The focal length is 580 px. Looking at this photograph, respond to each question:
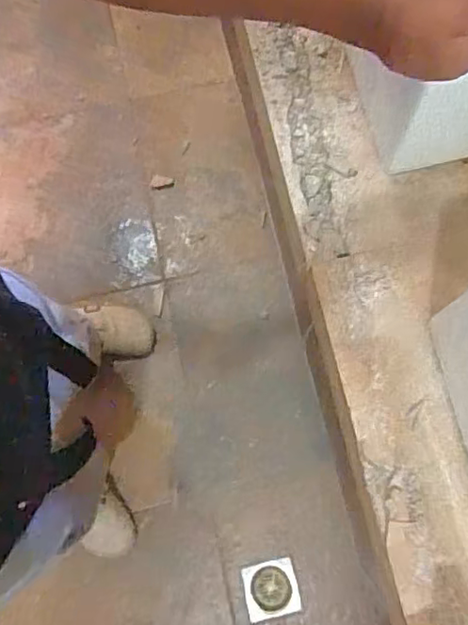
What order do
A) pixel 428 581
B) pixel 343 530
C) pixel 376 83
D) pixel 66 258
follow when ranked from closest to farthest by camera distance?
1. pixel 428 581
2. pixel 376 83
3. pixel 343 530
4. pixel 66 258

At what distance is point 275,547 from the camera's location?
4.066 ft

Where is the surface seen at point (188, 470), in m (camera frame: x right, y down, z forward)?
(-0.092, 0.328, 1.253)

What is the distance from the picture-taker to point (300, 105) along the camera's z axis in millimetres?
512

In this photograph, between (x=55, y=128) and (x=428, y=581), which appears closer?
(x=428, y=581)

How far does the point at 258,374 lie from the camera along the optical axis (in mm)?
1298

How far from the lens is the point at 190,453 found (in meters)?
1.256

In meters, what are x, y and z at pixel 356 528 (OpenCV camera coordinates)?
(0.257, 0.442, 1.222)

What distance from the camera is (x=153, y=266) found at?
4.407 feet

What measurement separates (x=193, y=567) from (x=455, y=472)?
35.70 inches

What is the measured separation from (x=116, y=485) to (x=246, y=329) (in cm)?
42.4

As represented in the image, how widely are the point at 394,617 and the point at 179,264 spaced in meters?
0.854

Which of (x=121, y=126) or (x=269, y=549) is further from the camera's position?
(x=121, y=126)

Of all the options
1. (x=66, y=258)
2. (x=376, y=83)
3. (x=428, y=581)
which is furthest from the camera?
(x=66, y=258)

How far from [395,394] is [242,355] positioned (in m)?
0.859

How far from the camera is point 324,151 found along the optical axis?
1.641 ft

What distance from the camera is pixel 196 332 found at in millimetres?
1336

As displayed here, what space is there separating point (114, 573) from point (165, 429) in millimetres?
291

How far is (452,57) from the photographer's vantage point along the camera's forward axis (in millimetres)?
319

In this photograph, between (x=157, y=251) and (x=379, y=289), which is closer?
(x=379, y=289)

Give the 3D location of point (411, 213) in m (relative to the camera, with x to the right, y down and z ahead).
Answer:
(0.153, -0.086, 0.486)

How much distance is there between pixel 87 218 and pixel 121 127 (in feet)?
0.823

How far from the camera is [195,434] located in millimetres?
1267
